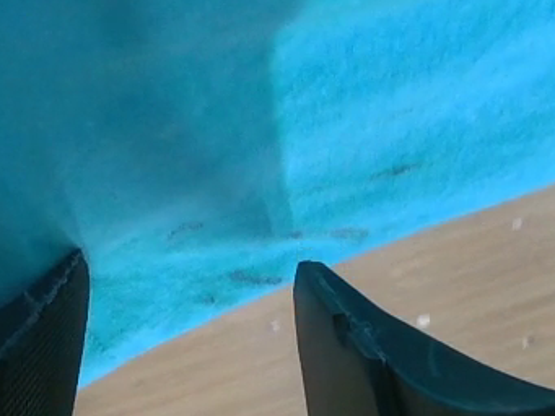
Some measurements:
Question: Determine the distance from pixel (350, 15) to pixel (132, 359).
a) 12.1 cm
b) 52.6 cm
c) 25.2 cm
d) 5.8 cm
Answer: a

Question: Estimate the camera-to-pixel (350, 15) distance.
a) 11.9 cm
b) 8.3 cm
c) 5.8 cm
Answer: a

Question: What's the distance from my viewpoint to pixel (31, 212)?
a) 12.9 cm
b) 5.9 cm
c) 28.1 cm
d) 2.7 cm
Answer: a

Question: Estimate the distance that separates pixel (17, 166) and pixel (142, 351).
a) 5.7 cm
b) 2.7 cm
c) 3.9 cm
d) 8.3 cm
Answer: d

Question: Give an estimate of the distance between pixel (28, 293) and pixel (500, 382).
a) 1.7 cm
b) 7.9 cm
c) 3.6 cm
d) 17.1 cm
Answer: b

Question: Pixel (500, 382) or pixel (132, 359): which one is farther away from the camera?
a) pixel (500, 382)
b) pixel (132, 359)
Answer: b

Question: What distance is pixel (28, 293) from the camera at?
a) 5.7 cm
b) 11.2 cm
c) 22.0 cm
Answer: b

